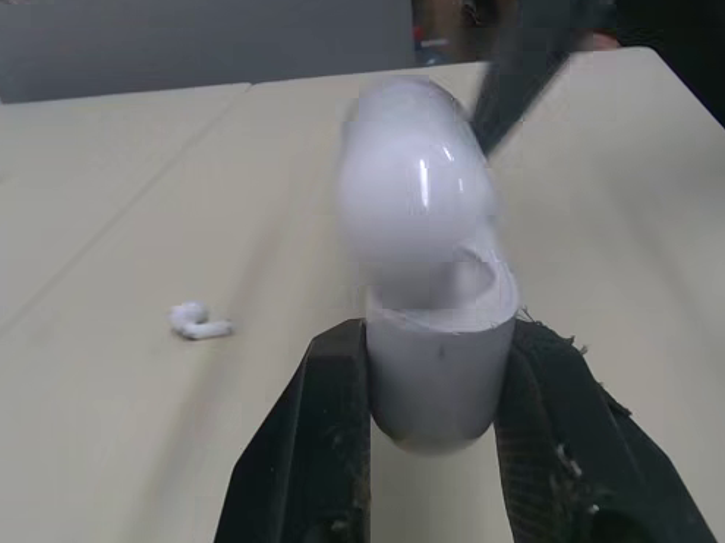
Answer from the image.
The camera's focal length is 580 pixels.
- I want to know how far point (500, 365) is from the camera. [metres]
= 0.075
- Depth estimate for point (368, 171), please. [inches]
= 2.8
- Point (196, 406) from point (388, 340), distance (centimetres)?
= 16.8
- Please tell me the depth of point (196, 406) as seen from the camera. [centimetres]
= 22.2
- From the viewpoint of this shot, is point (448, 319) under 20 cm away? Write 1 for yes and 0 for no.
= 1
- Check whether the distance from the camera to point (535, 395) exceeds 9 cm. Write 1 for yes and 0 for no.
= 0
